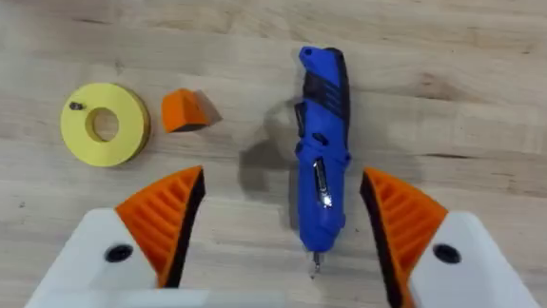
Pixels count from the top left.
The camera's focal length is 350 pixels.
1. Camera distance of the spot at pixel (37, 187)? No need to be exact. Tell me briefly.
39 cm or so.
2. depth from camera for the spot at pixel (327, 295)
No need to be exact. Answer in a sentence.
I'd estimate 40 cm.
3. How far away from the viewer does the spot at pixel (511, 79) sit? No need to be exact. Answer in a sentence.
The spot at pixel (511, 79) sits about 37 cm away.
